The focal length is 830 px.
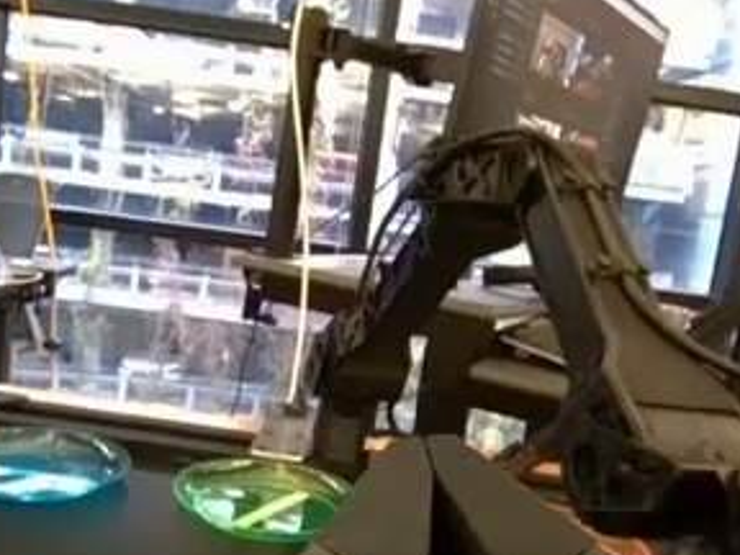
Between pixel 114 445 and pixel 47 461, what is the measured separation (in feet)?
0.225

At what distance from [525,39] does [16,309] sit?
69.47 inches

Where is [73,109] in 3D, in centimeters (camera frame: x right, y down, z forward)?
(-115.2, -65.0, 321.9)

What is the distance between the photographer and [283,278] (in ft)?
4.245

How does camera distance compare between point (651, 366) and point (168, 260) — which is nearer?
point (651, 366)

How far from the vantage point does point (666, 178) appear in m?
3.558

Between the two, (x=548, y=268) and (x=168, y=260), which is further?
(x=168, y=260)

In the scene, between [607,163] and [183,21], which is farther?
[183,21]

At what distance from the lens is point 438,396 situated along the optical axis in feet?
3.700

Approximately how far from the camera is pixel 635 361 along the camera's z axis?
1.225 feet

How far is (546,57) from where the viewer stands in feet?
3.928

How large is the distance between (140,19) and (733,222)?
254.9cm

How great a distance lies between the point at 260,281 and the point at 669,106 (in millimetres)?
2714

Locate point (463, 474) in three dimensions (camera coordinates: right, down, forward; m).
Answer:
(0.010, 0.022, 0.090)

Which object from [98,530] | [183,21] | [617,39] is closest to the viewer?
[98,530]

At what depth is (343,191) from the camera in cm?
296.6

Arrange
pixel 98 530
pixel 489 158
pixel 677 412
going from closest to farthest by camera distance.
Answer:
1. pixel 677 412
2. pixel 489 158
3. pixel 98 530

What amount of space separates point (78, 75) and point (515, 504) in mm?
3424

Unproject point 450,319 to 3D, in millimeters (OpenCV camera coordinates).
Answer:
(108, 58, 1125)

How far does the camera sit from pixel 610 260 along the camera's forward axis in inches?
16.81

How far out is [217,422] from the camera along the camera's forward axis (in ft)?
2.682

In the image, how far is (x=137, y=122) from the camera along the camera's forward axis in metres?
3.237

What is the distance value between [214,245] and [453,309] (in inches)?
89.70
